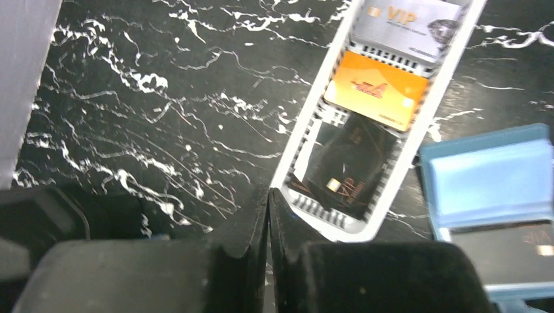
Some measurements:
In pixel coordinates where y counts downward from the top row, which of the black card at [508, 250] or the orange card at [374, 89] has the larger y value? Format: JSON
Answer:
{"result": "the black card"}
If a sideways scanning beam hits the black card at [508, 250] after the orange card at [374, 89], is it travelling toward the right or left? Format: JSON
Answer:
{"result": "right"}
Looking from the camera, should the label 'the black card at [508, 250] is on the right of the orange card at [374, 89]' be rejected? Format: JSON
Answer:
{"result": "no"}
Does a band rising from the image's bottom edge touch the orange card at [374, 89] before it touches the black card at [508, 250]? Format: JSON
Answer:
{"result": "no"}
